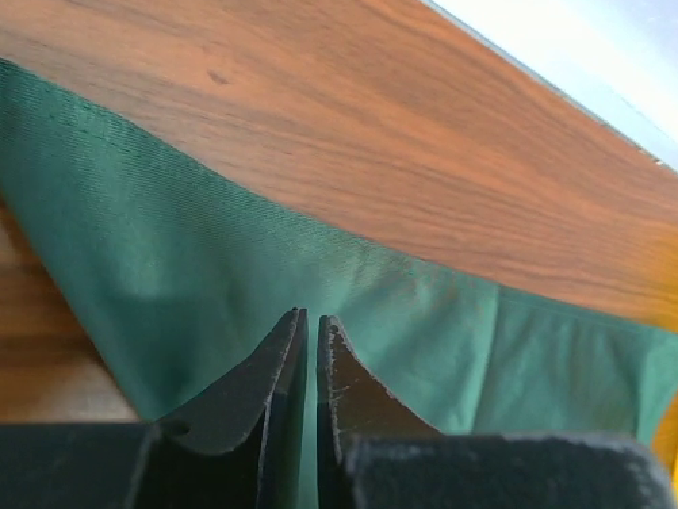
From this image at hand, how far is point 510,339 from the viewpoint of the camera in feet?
0.90

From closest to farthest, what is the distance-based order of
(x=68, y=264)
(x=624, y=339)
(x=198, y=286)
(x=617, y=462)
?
(x=617, y=462)
(x=68, y=264)
(x=198, y=286)
(x=624, y=339)

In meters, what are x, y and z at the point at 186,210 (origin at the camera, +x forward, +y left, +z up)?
(0.152, 0.044, 0.013)

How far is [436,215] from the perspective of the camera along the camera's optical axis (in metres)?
0.23

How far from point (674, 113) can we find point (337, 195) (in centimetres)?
30.9

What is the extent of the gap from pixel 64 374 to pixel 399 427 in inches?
4.16

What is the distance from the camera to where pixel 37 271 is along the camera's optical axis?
0.441ft

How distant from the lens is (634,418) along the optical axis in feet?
1.31

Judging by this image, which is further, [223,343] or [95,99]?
[223,343]

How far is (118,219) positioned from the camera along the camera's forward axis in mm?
139

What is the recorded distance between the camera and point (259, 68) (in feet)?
0.55

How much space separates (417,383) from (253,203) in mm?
114

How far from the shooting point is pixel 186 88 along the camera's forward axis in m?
0.15

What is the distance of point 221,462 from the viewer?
41mm

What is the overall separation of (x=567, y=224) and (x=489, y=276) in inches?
3.06

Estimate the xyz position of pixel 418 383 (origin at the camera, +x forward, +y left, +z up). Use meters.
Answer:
(0.231, -0.035, -0.056)

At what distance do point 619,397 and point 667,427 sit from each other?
12.9 cm

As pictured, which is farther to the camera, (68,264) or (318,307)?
(318,307)

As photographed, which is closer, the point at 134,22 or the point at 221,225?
the point at 134,22

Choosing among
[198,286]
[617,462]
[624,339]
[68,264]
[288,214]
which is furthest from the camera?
[624,339]

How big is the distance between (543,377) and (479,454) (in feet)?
0.97

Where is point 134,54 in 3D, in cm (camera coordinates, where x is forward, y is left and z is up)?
(14.2, 5.6, 5.5)

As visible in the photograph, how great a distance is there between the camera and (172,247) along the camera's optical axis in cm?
15.1
